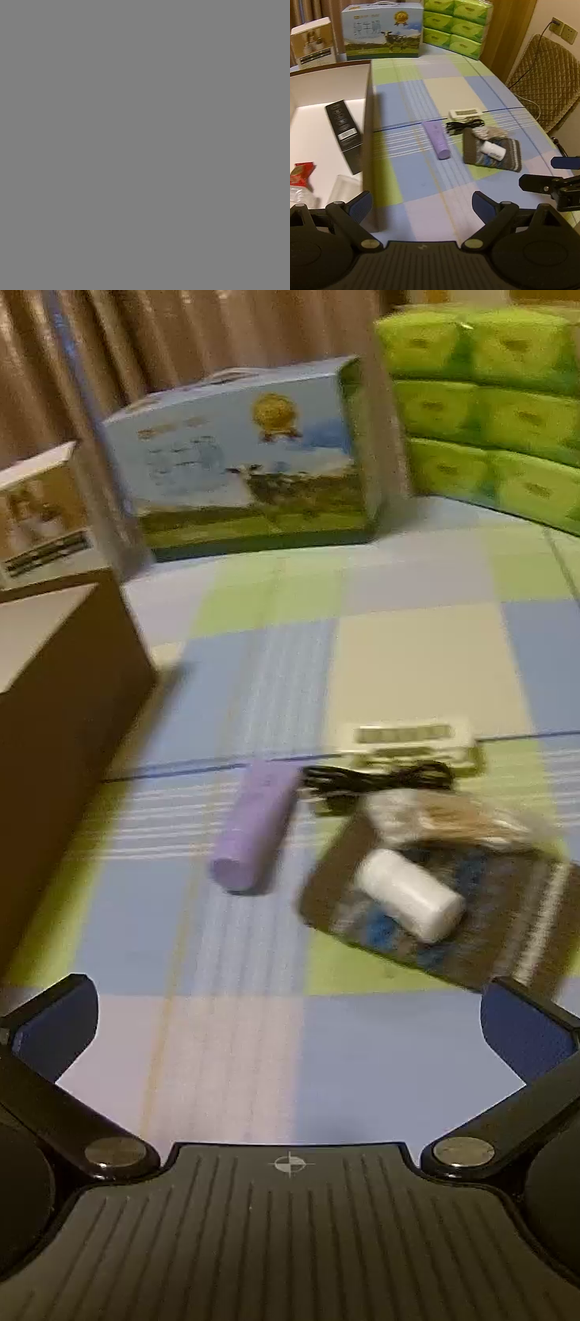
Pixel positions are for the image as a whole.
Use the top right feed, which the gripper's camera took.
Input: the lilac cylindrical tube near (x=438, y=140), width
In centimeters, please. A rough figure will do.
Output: Something like 3 centimeters.
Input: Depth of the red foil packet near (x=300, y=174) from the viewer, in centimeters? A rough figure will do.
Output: 27 centimeters or so.
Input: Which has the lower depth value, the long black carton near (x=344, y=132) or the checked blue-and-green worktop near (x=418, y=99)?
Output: The long black carton, it seems.
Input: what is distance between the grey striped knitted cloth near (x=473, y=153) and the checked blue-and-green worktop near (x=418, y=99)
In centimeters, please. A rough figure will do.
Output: I get 21 centimeters.
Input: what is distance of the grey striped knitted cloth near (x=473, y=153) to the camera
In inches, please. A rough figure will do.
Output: The grey striped knitted cloth near (x=473, y=153) sits about 14 inches away.
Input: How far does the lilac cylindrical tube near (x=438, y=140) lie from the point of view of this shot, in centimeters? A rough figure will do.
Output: It's roughly 36 centimeters from the lens.
